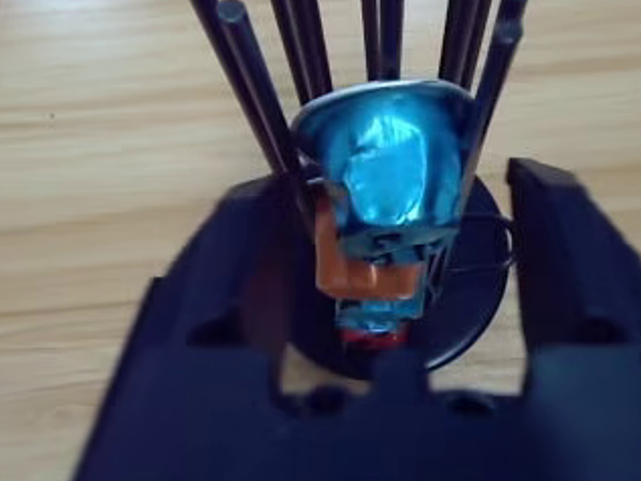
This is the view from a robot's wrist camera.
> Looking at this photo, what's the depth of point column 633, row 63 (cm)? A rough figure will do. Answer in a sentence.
The z-distance from the camera to point column 633, row 63 is 28cm.
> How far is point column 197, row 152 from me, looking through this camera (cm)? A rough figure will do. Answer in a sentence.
Point column 197, row 152 appears at a camera distance of 29cm.
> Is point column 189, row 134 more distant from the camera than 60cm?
no
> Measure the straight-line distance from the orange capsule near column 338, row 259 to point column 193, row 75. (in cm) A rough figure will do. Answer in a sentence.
From the orange capsule near column 338, row 259 to point column 193, row 75 it is 21cm.
